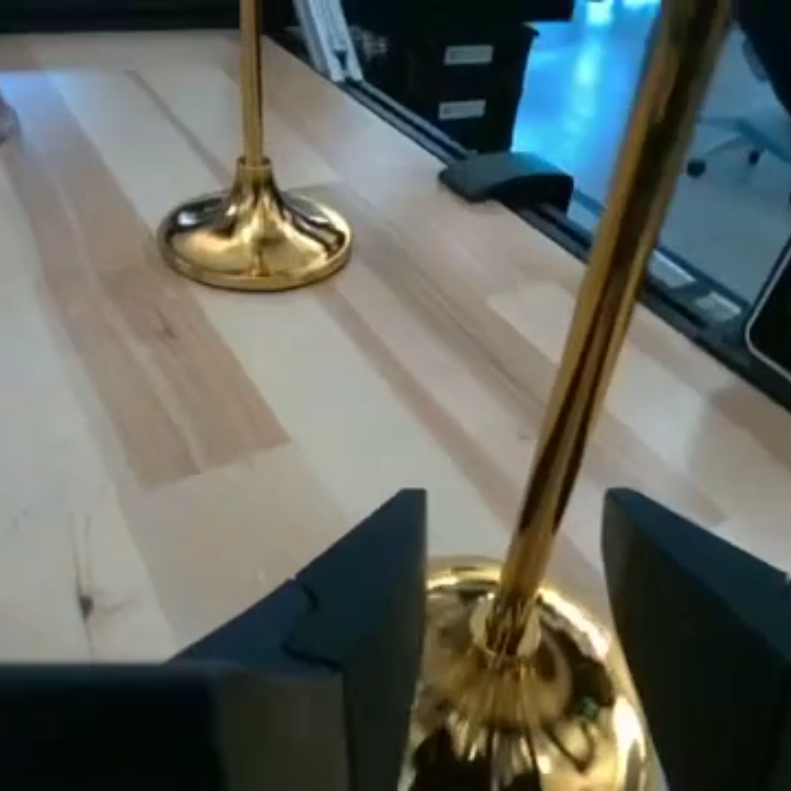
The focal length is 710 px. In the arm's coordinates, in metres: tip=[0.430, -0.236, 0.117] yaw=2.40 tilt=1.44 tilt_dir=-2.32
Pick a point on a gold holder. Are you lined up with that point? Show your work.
Gold holder: pixel (526, 712)
Where the gripper would land if lowered vertically: (514, 602)
Gap right in the image: about 0.002 m
Gap up in the image: about -0.008 m
Image right, in the arm's axes = (cos(yaw), sin(yaw)) = (cos(2.40), sin(2.40)) = (-0.737, 0.675)
Image up, in the arm's axes = (-sin(yaw), cos(yaw)) = (-0.675, -0.737)
Move = gap right * image right + gap up * image up = 0.002 * (-0.737, 0.675) + (-0.008) * (-0.675, -0.737) = (0.004, 0.007) m
Goal = tip + move = (0.430, -0.236) + (0.004, 0.007) = (0.434, -0.229) m
Length of the move = sqrt(0.004^2 + 0.007^2) = 0.008 m
Lined up (within 0.02 m)? 0.008 < 0.02, so yes
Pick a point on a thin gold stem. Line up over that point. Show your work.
Thin gold stem: pixel (686, 40)
Where the gripper would land if lowered vertically: (514, 602)
Gap right in the image: about 0.008 m
Gap up in the image: about -0.018 m, after correcting for the viewing angle (in raw pixels, the point is above the landing spot)
Image right, in the arm's axes = (cos(yaw), sin(yaw)) = (cos(2.40), sin(2.40)) = (-0.737, 0.675)
Image up, in the arm's axes = (-sin(yaw), cos(yaw)) = (-0.675, -0.737)
Move = gap right * image right + gap up * image up = 0.008 * (-0.737, 0.675) + (-0.018) * (-0.675, -0.737) = (0.006, 0.019) m
Goal = tip + move = (0.430, -0.236) + (0.006, 0.019) = (0.436, -0.217) m
Length of the move = sqrt(0.006^2 + 0.019^2) = 0.01992 m
Lined up before the move (within 0.02 m)? 0.01992 < 0.02, so yes
